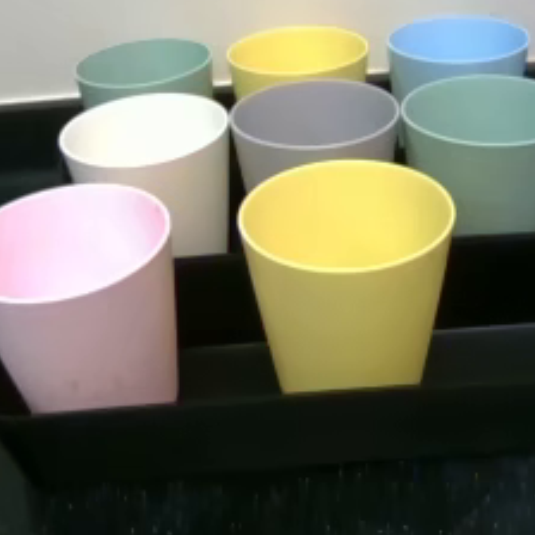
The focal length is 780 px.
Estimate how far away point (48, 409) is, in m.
0.29
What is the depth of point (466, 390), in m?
0.27
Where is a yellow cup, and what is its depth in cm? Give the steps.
Position in the image: (342, 218)
Edges: (343, 160), (358, 386)
Apparent size = √((358 - 343)² + (386 - 160)²) = 226 px
Actual size ≈ 9.0 cm
Depth = focal length · actual size / apparent size = 780 · 9.0 / 226 = 31.1 cm
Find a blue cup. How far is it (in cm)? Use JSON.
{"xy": [433, 39], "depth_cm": 45.3}
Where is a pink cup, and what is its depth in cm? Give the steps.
Position in the image: (63, 259)
Edges: (57, 189), (75, 410)
Apparent size = √((75 - 57)² + (410 - 189)²) = 222 px
Actual size ≈ 9.1 cm
Depth = focal length · actual size / apparent size = 780 · 9.1 / 222 = 32.0 cm
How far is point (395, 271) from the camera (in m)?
0.26
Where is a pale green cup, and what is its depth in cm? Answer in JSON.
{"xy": [493, 123], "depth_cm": 40.1}
